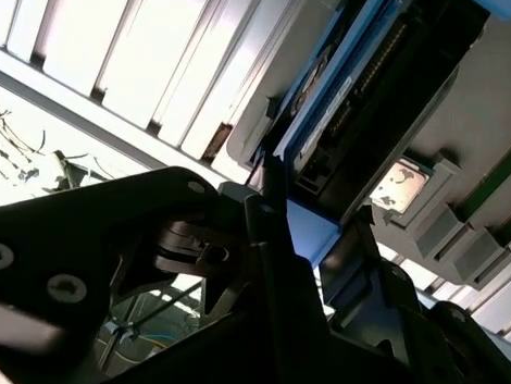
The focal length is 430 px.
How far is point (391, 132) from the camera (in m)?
0.124
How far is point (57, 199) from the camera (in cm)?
8.4
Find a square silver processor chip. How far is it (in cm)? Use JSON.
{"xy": [402, 183], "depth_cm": 27.1}
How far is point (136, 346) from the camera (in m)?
1.438
